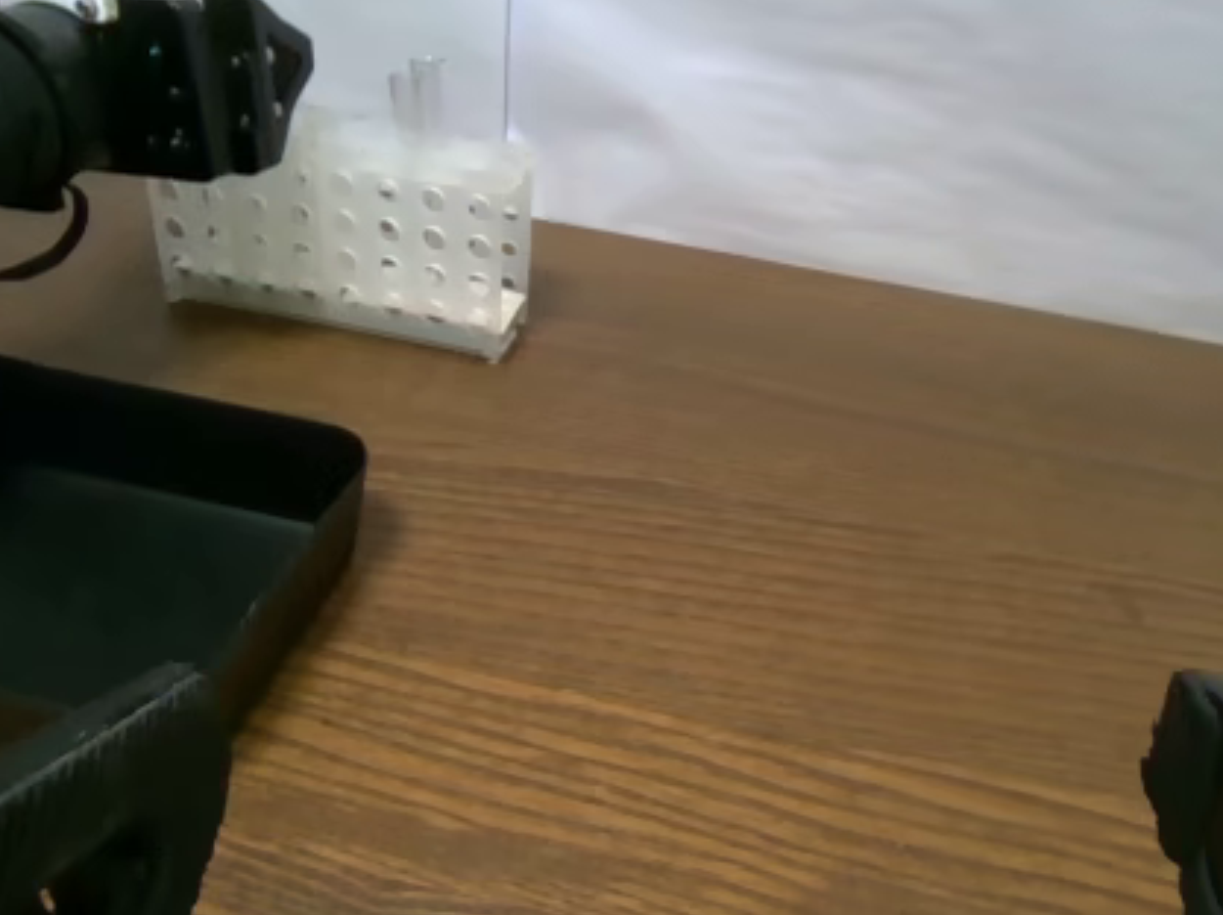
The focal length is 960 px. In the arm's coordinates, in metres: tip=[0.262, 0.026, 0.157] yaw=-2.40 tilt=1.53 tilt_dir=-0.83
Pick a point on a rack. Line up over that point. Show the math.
Rack: at (353, 239)
Going straight down, the gripper lands: below the picture
Gap right in the picture ≈ -0.157 m
Gap up in the picture ≈ 0.375 m
Picture right, in the arm's axes = (cos(yaw), sin(yaw)) = (cos(-2.40), sin(-2.40)) = (-0.737, -0.675)
Picture up, in the arm's axes = (-sin(yaw), cos(yaw)) = (0.675, -0.737)
Move = gap right × picture right + gap up × picture up = -0.157 × (-0.737, -0.675) + 0.375 × (0.675, -0.737) = (0.369, -0.170) m
Goal = tip + move = (0.262, 0.026) + (0.369, -0.170) = (0.631, -0.144) m
Distance to move = √(0.369² + (-0.170)²) = 0.406 m
Already lined up (within 0.02 m)? 0.406 ≥ 0.02, so no
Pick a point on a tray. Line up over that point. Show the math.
Tray: at (30, 523)
Going straight down, the gripper lands: below the picture
Gap right in the picture ≈ -0.223 m
Gap up in the picture ≈ 0.206 m
Picture right, in the arm's axes = (cos(yaw), sin(yaw)) = (cos(-2.40), sin(-2.40)) = (-0.737, -0.675)
Picture up, in the arm's axes = (-sin(yaw), cos(yaw)) = (0.675, -0.737)
Move = gap right × picture right + gap up × picture up = -0.223 × (-0.737, -0.675) + 0.206 × (0.675, -0.737) = (0.303, -0.001) m
Goal = tip + move = (0.262, 0.026) + (0.303, -0.001) = (0.565, 0.025) m
Distance to move = √(0.303² + (-0.001)²) = 0.303 m
Already lined up (within 0.02 m)? 0.303 ≥ 0.02, so no
